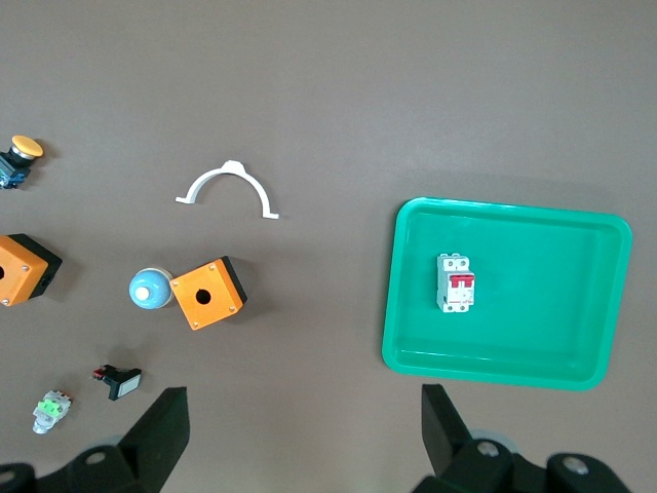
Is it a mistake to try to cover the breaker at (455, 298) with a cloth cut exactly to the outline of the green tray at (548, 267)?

No.

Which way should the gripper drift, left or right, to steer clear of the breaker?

Left.

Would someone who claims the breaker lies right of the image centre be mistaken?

No.

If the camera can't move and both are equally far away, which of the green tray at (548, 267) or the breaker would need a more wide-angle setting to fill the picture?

The green tray.

